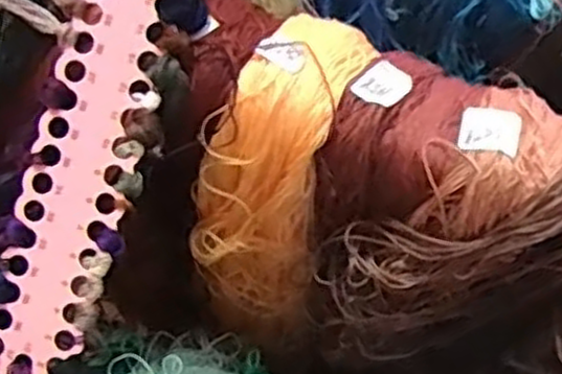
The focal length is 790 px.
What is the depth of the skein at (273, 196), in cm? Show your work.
Endpoints: (318, 18), (229, 327)
Real size ≈ 21.3 cm
Size in the image = √((318 − 229)² + (327 − 18)²) = 322 px
Depth = focal length × real size / size in the image = 790 × 21.3 / 322 = 52.3 cm
